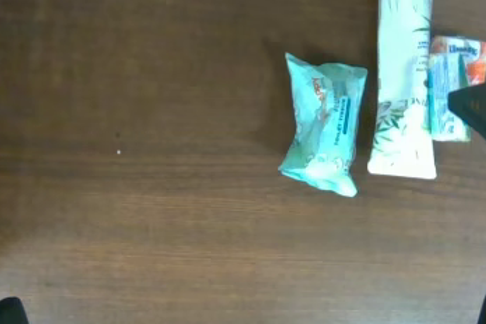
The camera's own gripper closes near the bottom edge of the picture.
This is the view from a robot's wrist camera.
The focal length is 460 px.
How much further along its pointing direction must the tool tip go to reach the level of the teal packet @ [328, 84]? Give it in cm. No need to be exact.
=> 31 centimeters ahead.
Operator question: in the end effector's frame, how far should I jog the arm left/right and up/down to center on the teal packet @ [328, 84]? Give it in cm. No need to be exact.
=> You'd move 6 centimeters right and 4 centimeters down.
